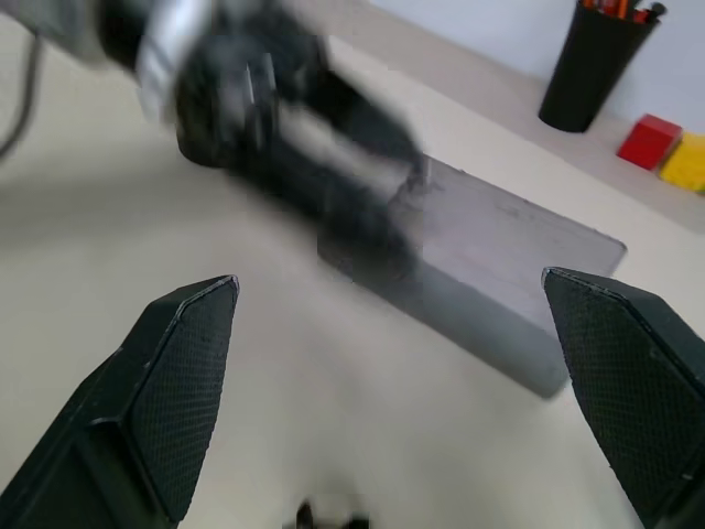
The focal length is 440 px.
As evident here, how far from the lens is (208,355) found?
0.08m

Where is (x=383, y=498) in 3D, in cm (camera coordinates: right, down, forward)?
(1.5, 9.3, 17.1)

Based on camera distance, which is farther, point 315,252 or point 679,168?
point 679,168

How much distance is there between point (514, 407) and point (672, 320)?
0.16 metres

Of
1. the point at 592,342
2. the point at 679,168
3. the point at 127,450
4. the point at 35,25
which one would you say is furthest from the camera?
the point at 679,168

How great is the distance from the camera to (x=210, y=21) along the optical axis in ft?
0.50

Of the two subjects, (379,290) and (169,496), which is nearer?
(169,496)

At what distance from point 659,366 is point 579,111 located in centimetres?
49.6

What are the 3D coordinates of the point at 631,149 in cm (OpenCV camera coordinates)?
(29.8, -12.0, 45.0)

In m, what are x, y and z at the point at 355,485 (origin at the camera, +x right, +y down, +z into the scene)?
(0.003, 0.089, 0.173)

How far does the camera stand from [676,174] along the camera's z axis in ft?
1.40

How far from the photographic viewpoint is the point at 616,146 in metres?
0.48

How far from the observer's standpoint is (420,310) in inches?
9.46

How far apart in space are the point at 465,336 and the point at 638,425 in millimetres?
165

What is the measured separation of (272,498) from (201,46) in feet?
0.56

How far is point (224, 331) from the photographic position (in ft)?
0.30

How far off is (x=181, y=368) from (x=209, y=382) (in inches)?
0.54

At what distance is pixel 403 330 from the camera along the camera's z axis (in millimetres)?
238

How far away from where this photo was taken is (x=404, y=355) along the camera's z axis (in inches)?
8.88

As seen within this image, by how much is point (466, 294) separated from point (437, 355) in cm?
3.5

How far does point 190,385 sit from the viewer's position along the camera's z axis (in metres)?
0.07

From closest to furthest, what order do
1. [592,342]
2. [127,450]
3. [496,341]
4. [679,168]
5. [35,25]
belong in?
1. [127,450]
2. [592,342]
3. [35,25]
4. [496,341]
5. [679,168]
